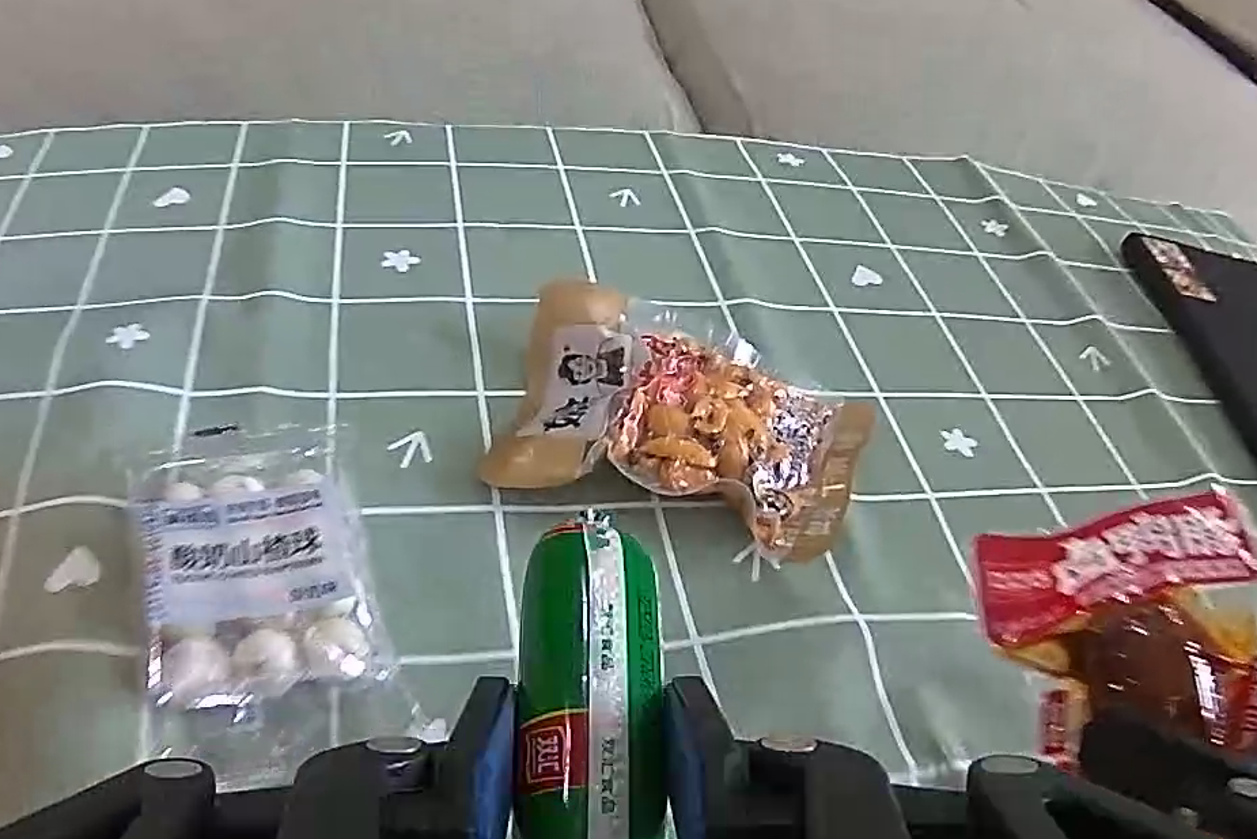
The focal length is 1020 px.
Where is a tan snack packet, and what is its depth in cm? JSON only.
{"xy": [564, 392], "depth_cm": 30.5}
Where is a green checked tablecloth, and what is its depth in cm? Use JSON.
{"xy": [870, 263], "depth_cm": 41.5}
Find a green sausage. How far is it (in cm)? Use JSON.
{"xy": [594, 752], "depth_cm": 13.2}
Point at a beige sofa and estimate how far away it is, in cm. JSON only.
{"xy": [326, 4], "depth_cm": 51.7}
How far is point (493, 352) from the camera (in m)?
0.335
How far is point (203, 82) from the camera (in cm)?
44.8
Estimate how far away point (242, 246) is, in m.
0.357
